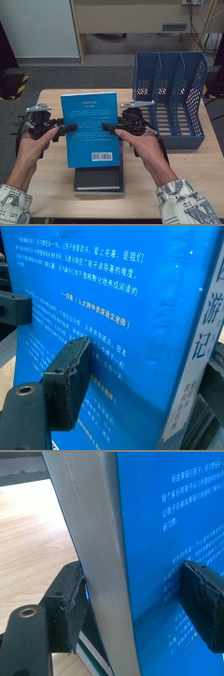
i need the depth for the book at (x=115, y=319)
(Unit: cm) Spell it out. Eight centimetres.
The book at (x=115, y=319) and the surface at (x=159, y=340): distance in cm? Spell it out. Two centimetres.
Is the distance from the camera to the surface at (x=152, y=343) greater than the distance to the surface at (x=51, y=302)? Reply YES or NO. NO.
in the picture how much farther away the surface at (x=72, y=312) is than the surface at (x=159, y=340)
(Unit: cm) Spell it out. Four centimetres.
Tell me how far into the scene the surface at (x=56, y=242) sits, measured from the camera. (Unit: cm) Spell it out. Ten centimetres.
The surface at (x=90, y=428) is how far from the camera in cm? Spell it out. Eleven centimetres.
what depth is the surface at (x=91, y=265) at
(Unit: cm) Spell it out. Eight centimetres.
